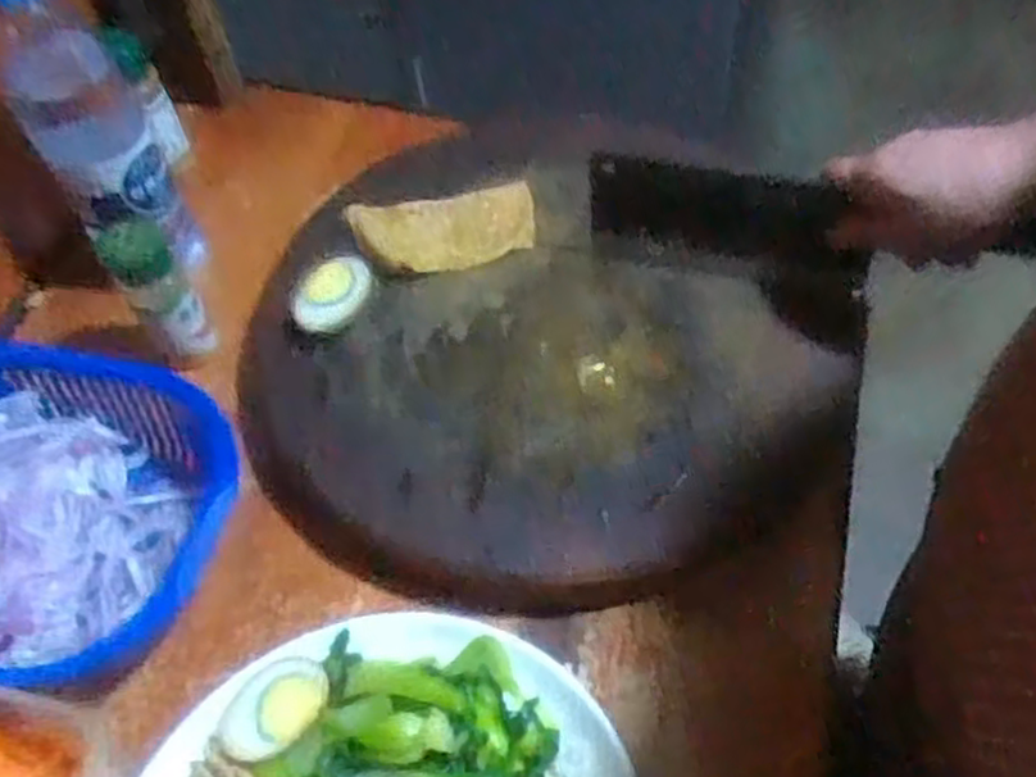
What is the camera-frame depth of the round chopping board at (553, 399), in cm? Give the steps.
Edge pixels: (236, 367), (861, 367)
True size across the view ≈ 39.7 cm
Size in the image = 861 − 236 = 625 px
Focal length ≈ 960 px
Depth = focal length × true size ÷ size in the image = 960 × 39.7 ÷ 625 = 61.0 cm
